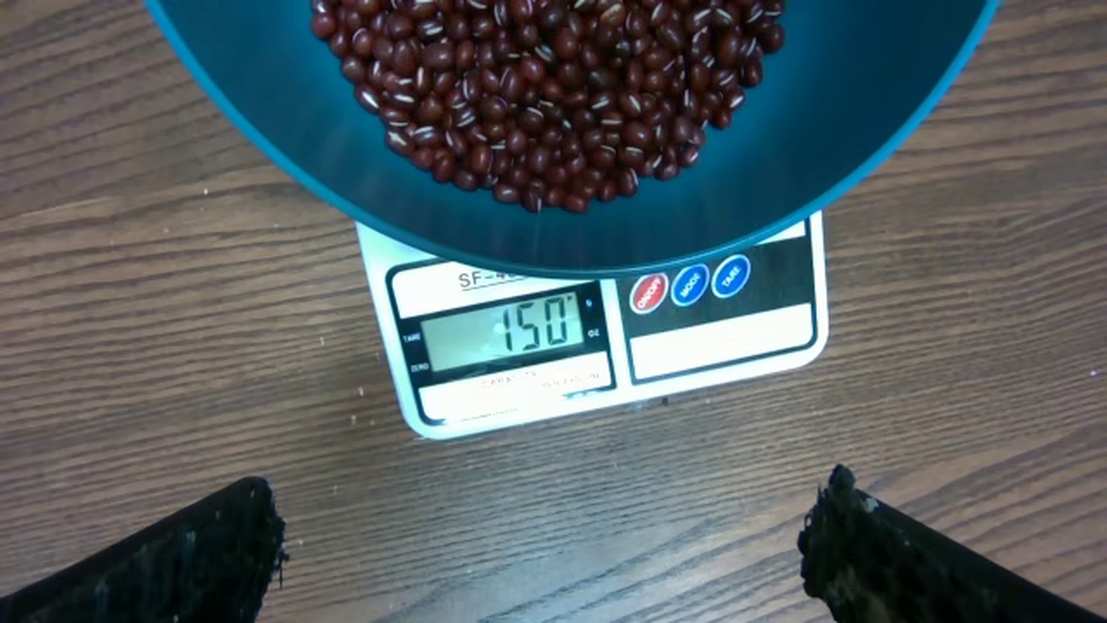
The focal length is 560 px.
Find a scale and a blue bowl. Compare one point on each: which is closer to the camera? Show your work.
Scale: at (516, 348), depth ≈ 19.0 cm
Blue bowl: at (862, 70), depth ≈ 12.5 cm
Compare the depths: 12.5 < 19.0
Answer: blue bowl
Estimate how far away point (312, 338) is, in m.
0.202
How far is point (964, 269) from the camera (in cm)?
21.6
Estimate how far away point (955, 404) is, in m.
0.221
